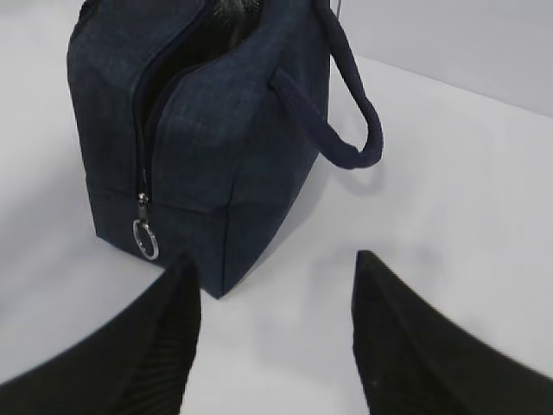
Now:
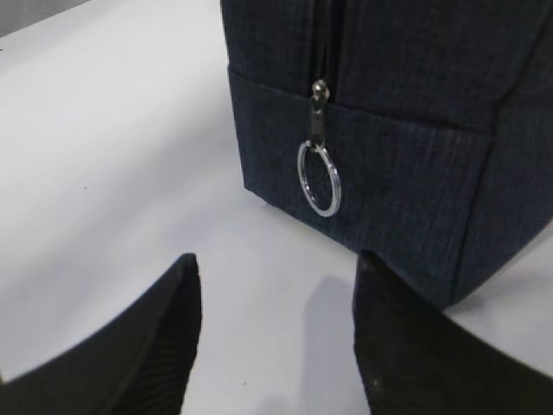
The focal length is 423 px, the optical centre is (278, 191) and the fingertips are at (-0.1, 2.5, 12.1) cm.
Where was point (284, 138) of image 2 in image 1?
[123, 216]
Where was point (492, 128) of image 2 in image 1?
[226, 215]
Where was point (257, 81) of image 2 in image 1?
[105, 188]
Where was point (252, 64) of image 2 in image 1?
[101, 180]
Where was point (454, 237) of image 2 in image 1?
[221, 261]
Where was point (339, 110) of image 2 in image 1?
[154, 206]
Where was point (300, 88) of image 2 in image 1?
[131, 194]
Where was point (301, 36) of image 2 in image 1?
[130, 169]
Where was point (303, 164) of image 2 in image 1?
[137, 231]
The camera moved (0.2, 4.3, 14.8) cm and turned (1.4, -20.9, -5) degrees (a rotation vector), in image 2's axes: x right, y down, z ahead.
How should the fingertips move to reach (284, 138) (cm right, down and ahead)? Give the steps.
In image 1: (123, 216)
Lens distortion: small
With the camera's turn undone = (123, 216) rotated by (-1.4, 20.9, 5) degrees = (282, 218)
Parallax in y = 218 - 138 = 80 px
Pixels from centre = 218 - 191 = 27 px
Depth = (focal length * move down - pixels from centre * move ahead) / parallax = (423 * 4.3 - 27 * 14.8) / 80 = (1818.9 - 399.6) / 80 = 1419.3 / 80 = 17.7 cm
Right of the camera = (x - centre x) * depth / focal length = (284 - 278) * 17.7 / 423 = 0.3 cm
Down from the camera = (y - centre y) * depth / focal length = (138 - 191) * 17.7 / 423 = -2.2 cm
From the fingertips = (right, down, depth) - fingertips = (0.3, -2.2, 17.7) - (-0.1, 2.5, 12.1) = (0.4, -4.7, 5.6) cm
Between the fingers? no
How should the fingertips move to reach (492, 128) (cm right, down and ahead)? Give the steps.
In image 1: (226, 215)
Lens distortion: small
With the camera's turn undone = (226, 215) rotated by (-1.4, 20.9, 5) degrees = (380, 228)
Parallax in x = 380 - 492 = -112 px
Pixels from centre = 380 - 278 = 102 px
Depth = (focal length * move right - pixels from centre * move ahead) / parallax = (423 * 0.2 - 102 * 14.8) / (-112) = (84.6 - 1509.6) / (-112) = -1425 / (-112) = 12.7 cm
Right of the camera = (x - centre x) * depth / focal length = (492 - 278) * 12.7 / 423 = 6.4 cm
Down from the camera = (y - centre y) * depth / focal length = (128 - 191) * 12.7 / 423 = -1.9 cm
From the fingertips = (right, down, depth) - fingertips = (6.4, -1.9, 12.7) - (-0.1, 2.5, 12.1) = (6.5, -4.4, 0.6) cm
Between the fingers? no
